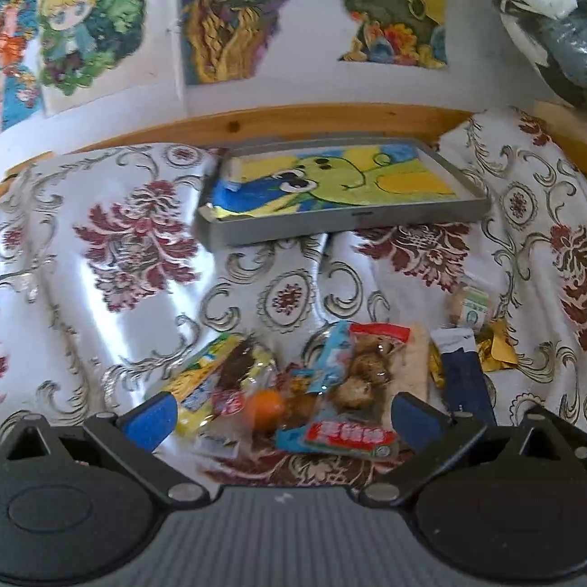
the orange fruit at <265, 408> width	3.3 cm
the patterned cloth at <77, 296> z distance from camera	28.8 cm
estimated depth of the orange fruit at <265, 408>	25.8 cm
